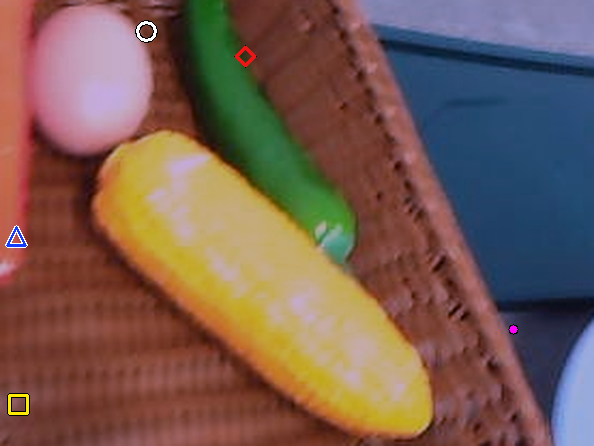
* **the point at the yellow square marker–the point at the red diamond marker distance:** 19.6 centimetres
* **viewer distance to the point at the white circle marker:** 42.2 centimetres
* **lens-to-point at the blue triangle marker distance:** 31.7 centimetres
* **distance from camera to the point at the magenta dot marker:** 43.7 centimetres
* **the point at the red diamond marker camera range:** 43.7 centimetres
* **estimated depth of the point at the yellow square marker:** 30.4 centimetres
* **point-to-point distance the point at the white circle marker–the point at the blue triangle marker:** 13.8 centimetres
